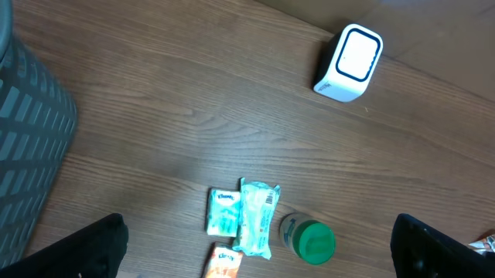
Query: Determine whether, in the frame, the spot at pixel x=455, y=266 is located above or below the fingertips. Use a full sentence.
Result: In the frame, the spot at pixel x=455, y=266 is below the fingertips.
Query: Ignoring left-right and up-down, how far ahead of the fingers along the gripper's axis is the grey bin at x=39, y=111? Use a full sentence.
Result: The axial distance from the jaws to the grey bin at x=39, y=111 is 7.0 in.
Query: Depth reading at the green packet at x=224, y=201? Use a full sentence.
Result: The depth of the green packet at x=224, y=201 is 16.5 in.
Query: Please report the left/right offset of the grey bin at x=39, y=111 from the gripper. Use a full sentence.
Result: I need to move sideways to line up with the grey bin at x=39, y=111, and the move is 8.7 in left.
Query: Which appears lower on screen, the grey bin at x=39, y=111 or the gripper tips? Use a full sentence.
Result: In the photo, the gripper tips appear lower than the grey bin at x=39, y=111.
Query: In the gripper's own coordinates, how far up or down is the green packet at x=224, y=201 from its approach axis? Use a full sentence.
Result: The up/down move of the end effector in its own frame that lines it up with the green packet at x=224, y=201 is 8.1 in down.
